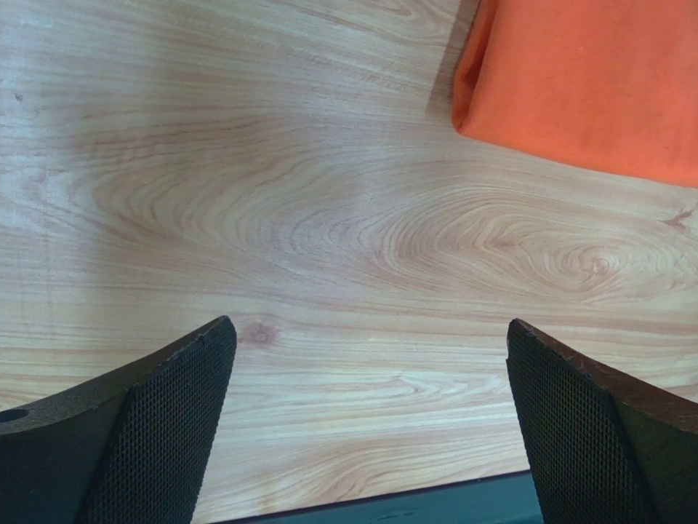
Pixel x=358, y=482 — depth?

27.7 centimeters

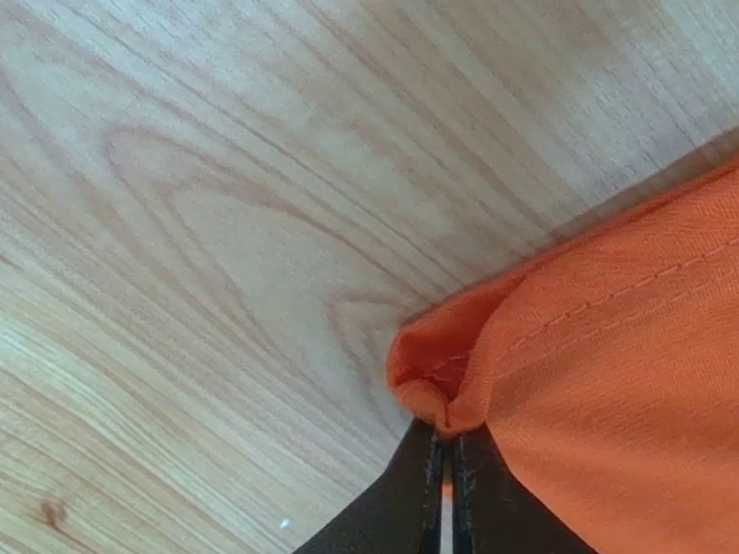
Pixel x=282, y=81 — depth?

12.0 centimeters

